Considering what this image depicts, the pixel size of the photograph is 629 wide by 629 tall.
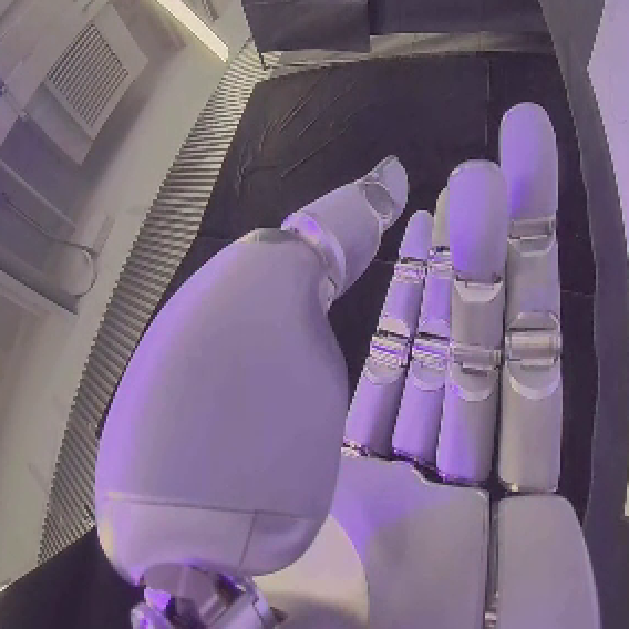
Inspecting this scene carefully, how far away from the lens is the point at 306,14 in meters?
1.025

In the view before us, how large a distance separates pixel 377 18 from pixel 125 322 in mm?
1414

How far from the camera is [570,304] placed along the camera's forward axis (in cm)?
55.6

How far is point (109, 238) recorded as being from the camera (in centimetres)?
127.3

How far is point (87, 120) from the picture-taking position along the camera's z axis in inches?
50.28

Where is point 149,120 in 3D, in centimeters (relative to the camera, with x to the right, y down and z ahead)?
(-100.7, -90.6, 150.3)

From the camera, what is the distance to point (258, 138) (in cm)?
113.7

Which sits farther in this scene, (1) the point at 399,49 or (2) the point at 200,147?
(2) the point at 200,147

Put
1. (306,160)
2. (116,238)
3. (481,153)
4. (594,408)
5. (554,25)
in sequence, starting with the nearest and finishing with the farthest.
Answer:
1. (554,25)
2. (594,408)
3. (481,153)
4. (306,160)
5. (116,238)

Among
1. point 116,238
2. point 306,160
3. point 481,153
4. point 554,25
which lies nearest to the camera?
point 554,25

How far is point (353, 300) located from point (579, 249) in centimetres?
59.7

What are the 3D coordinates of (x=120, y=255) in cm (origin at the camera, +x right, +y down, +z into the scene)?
(-90.7, -20.2, 123.2)

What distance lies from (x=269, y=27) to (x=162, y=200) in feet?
2.695

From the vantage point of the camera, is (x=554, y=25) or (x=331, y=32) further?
(x=331, y=32)

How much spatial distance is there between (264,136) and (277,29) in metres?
0.464

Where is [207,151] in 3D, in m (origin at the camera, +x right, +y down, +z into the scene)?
(-0.508, -0.598, 1.270)

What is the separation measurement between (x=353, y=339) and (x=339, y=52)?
3.496ft

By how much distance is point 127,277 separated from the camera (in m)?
1.191

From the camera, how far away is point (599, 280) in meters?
0.223

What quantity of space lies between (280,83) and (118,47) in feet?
3.675

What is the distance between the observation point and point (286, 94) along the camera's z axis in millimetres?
1177

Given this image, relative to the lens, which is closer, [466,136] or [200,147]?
[466,136]

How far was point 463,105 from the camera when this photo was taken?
78.8cm
